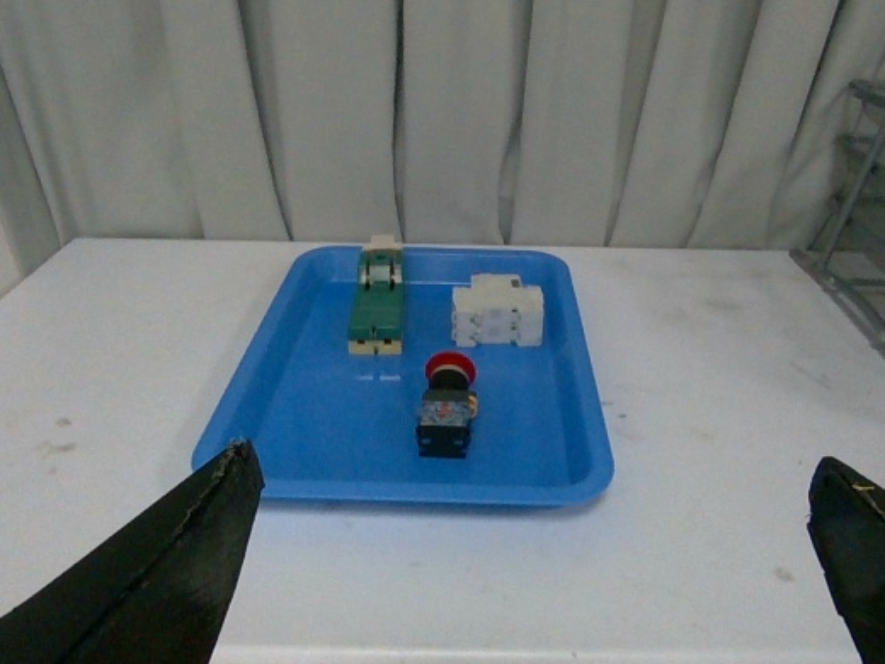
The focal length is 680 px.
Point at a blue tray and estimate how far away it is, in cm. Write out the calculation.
Location: (329, 416)
Edge pixels: (238, 370), (593, 380)
Apparent size = sqrt((593 - 238)^2 + (380 - 370)^2) = 355 px
True size ≈ 26.1 cm
Distance = focal length * true size / apparent size = 680 * 26.1 / 355 = 50.0 cm
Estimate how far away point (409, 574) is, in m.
0.390
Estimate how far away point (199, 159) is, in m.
0.684
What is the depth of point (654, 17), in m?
0.610
